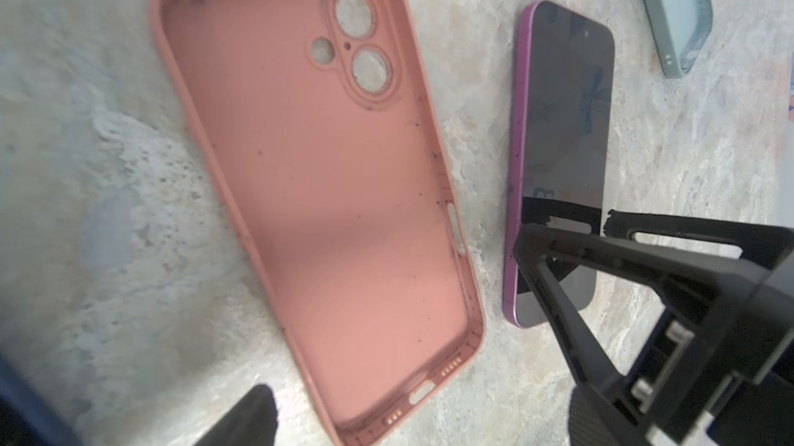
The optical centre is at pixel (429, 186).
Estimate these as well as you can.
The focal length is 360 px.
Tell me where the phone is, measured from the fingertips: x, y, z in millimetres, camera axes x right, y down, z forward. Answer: (72, -80, 88)
